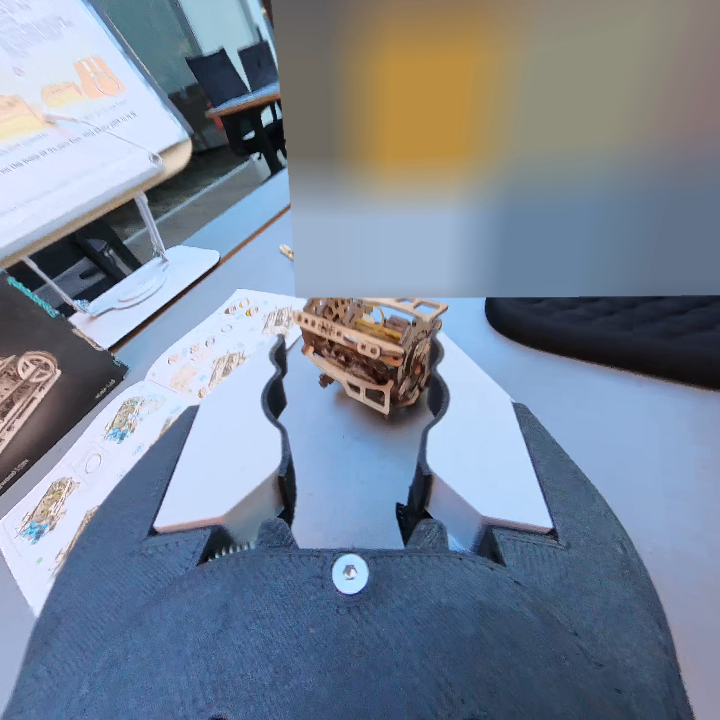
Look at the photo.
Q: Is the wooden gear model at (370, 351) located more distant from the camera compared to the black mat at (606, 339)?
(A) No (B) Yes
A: A
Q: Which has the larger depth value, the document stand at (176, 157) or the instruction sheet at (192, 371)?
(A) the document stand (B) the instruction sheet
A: A
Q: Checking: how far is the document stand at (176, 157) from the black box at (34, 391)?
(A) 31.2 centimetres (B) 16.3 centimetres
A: A
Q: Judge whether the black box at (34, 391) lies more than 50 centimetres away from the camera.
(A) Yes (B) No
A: B
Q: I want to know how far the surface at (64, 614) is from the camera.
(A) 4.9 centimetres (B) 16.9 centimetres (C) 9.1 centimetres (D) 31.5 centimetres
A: A
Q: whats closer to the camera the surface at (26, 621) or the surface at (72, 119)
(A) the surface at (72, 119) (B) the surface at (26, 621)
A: B
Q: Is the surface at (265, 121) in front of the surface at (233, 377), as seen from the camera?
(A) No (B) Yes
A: A
